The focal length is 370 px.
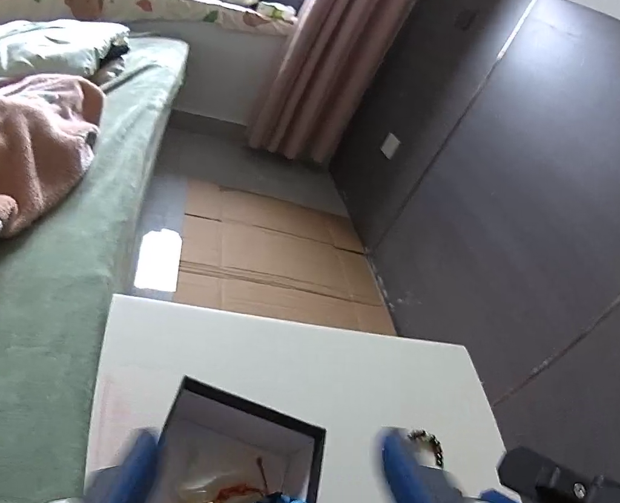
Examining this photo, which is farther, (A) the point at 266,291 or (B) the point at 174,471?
(A) the point at 266,291

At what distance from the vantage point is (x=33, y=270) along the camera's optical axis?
0.280 m

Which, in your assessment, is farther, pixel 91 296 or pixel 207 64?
pixel 207 64

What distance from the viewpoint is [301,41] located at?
4.391 feet

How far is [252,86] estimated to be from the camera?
5.190ft

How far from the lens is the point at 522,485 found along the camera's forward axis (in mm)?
109

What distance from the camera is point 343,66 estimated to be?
1.486m

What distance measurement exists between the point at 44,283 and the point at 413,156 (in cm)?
122.1

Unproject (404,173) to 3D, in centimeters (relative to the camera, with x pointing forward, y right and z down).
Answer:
(130.7, 33.9, -29.0)

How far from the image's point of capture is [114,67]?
2.341 feet

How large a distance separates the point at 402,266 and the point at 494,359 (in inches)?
19.04

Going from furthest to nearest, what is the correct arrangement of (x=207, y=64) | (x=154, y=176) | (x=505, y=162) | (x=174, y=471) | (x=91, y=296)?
1. (x=207, y=64)
2. (x=154, y=176)
3. (x=505, y=162)
4. (x=91, y=296)
5. (x=174, y=471)

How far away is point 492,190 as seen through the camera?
0.917 meters

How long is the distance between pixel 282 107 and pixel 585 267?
4.254 ft

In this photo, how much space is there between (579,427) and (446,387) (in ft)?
1.404

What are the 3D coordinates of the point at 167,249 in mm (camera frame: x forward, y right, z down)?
(1014, -403, -16)

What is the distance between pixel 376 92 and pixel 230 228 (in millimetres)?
948

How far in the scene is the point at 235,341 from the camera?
0.323m

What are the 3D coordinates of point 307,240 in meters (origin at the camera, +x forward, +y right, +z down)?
(1.329, -0.009, -0.040)

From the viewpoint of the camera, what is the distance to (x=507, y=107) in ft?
2.937

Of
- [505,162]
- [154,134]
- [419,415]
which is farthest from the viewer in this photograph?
[505,162]

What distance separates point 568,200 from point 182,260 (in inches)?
39.40

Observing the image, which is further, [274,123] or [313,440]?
[274,123]
